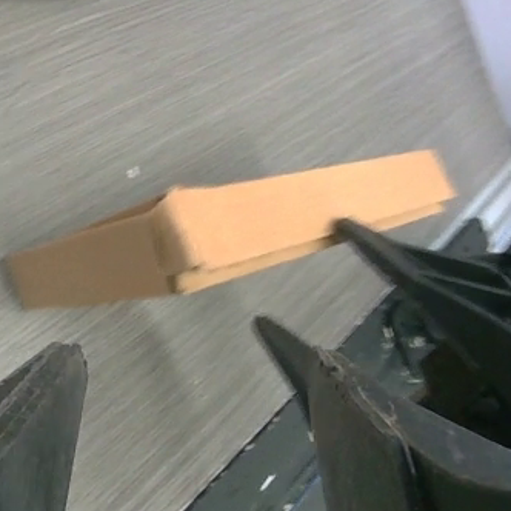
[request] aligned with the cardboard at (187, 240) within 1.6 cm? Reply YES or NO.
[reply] NO
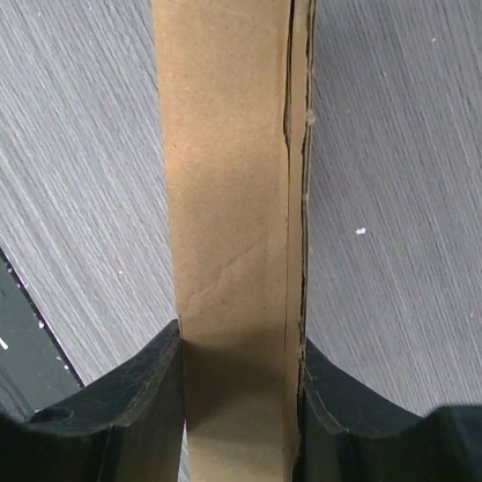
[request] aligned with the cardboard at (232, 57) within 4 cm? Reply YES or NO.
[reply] NO
